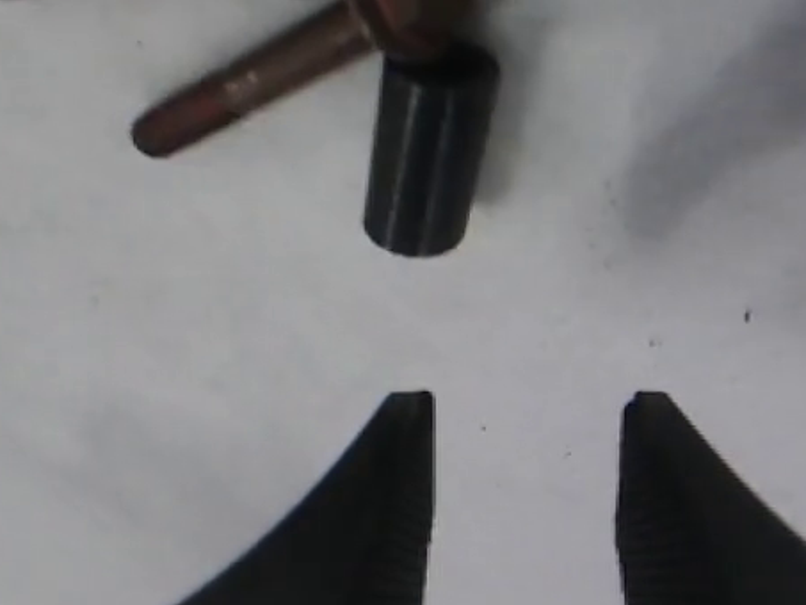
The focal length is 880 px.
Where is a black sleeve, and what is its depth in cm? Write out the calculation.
Position in the image: (429, 150)
Opposite edges: (415, 256), (443, 55)
Span in the image = √((443 − 415)² + (256 − 55)²) = 203 px
Real span ≈ 3.2 cm
Depth = focal length × real span / span in the image = 880 × 3.2 / 203 = 13.9 cm
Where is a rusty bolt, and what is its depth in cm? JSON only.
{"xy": [285, 59], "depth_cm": 13.5}
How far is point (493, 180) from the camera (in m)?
0.150
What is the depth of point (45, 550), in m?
0.271
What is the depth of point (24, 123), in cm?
17.8
